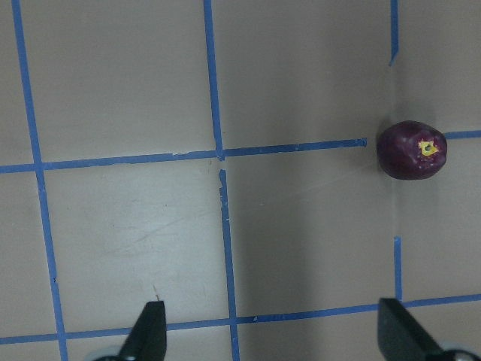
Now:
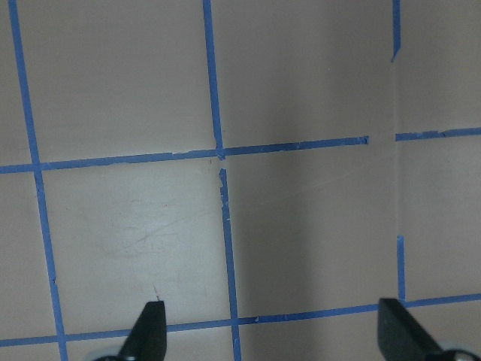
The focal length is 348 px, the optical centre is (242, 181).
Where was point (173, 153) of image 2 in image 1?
[174, 154]
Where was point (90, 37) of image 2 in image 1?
[92, 39]
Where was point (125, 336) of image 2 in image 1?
[125, 335]
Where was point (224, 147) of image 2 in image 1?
[224, 148]
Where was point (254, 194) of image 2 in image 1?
[253, 195]
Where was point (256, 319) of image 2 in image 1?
[255, 318]
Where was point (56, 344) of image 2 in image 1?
[57, 342]
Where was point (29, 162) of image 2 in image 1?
[31, 161]
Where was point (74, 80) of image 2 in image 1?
[76, 81]
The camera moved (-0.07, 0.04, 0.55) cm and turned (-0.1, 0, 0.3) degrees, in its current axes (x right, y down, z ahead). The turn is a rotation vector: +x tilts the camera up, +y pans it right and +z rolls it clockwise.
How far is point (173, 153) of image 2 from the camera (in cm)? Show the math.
Match in image 1: (174, 154)
Lens distortion: small
Corrected for the turn = (174, 154) rotated by (0.1, 0, -0.3) degrees = (174, 154)
Shift in x = 174 - 173 = 1 px, too small to triangulate
Depth by eye ≈ 45.8 cm
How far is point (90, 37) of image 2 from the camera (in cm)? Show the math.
Match in image 1: (92, 39)
Lens distortion: small
Corrected for the turn = (92, 39) rotated by (0.1, 0, -0.3) degrees = (91, 39)
Shift in y = 39 - 37 = 2 px, too small to triangulate
Depth by eye ≈ 43.6 cm
